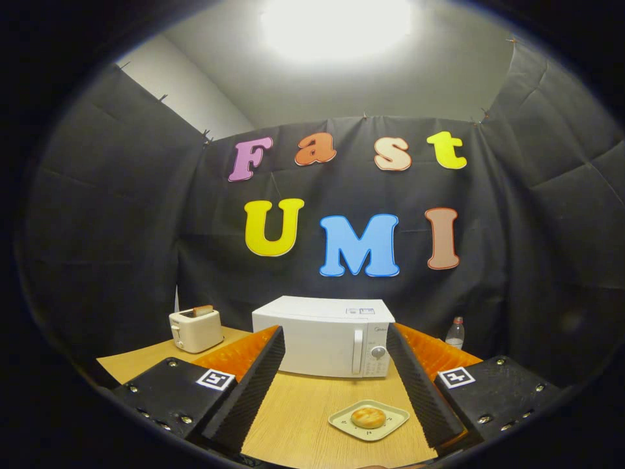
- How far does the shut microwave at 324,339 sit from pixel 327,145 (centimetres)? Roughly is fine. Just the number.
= 102
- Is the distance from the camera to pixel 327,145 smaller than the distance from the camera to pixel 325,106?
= Yes
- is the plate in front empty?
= No, there's a round golden-brown pastry on it.
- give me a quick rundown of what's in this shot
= A two-jaw gripper faces a wooden table with a white microwave, a toaster, a bottle and a small plate holding a round pastry, with colourful letters spelling "Fast UMI" on a black backdrop.
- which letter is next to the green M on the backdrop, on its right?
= It's an I, but the M is blue.
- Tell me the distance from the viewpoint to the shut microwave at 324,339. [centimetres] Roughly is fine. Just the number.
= 50
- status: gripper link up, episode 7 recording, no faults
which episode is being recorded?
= Episode 7 is being recorded.
